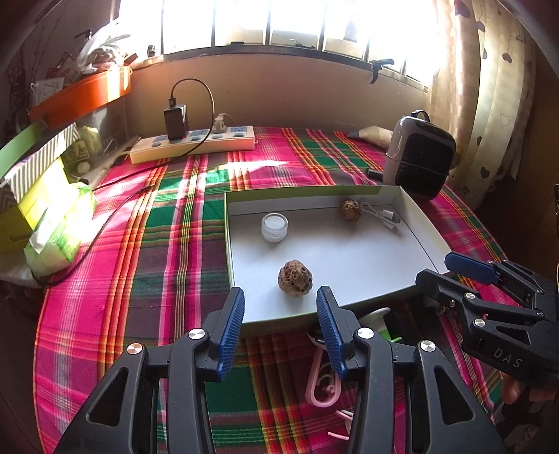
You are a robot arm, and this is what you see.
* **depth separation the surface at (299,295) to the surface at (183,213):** 0.079 meters
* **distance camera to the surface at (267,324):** 0.138 meters
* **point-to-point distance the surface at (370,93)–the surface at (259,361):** 0.678 meters
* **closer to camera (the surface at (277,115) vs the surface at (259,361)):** The surface at (259,361)
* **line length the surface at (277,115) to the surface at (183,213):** 0.421 meters
